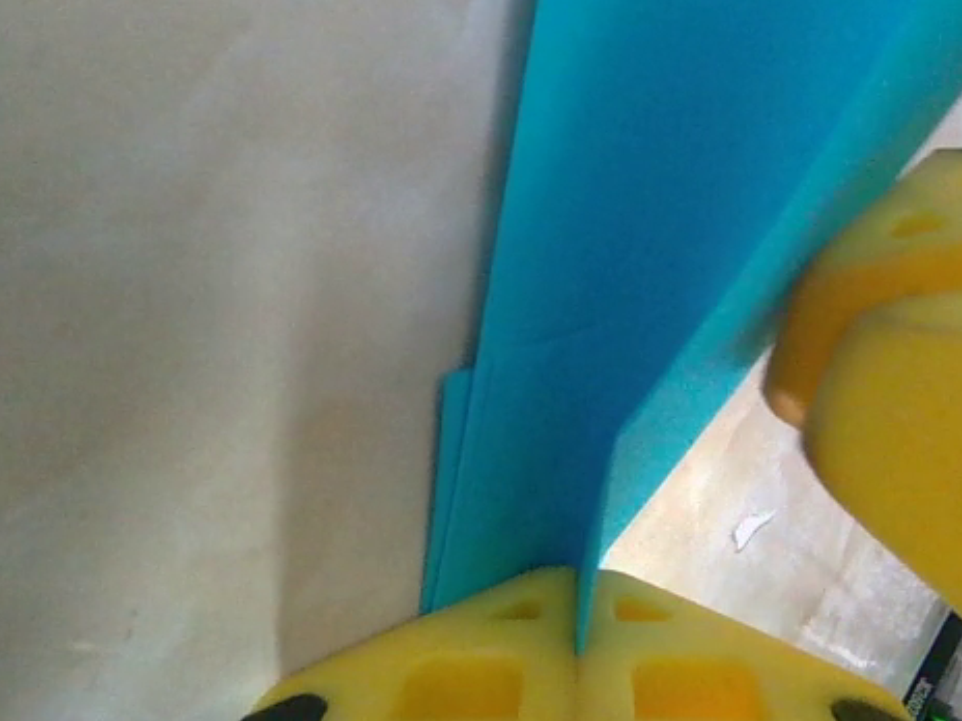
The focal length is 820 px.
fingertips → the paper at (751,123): 59 millimetres
